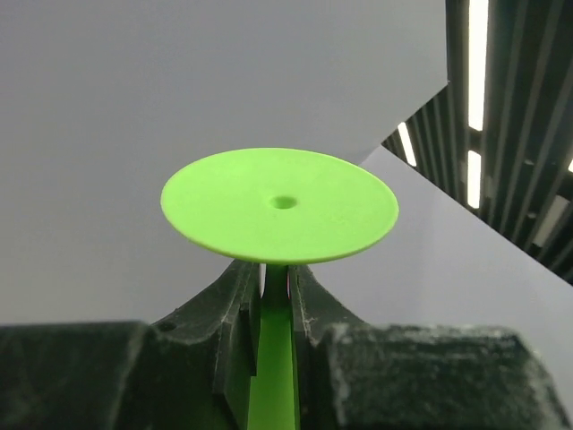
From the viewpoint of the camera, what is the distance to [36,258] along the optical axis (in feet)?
2.055

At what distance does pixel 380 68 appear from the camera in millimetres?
790

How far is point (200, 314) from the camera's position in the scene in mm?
80

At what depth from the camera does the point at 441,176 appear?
3757mm

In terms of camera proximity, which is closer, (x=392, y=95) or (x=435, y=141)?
(x=392, y=95)

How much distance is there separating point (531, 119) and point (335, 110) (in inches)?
76.85

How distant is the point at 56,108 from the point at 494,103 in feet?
8.315

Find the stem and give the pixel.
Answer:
[276, 313]

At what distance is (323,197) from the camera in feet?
0.378

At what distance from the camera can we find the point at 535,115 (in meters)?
2.098

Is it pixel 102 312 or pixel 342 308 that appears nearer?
pixel 342 308

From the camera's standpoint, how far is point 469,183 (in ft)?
11.127

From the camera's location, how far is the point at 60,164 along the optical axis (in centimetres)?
55.1

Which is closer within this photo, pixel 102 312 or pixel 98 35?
pixel 98 35

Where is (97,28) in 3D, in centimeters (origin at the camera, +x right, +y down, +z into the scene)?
(-25.3, -24.9, 45.4)

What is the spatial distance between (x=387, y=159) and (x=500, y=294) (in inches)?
17.61

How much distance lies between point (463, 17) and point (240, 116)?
1858 mm

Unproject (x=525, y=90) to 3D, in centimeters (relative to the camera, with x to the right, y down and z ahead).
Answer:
(136.7, -74.0, 200.9)
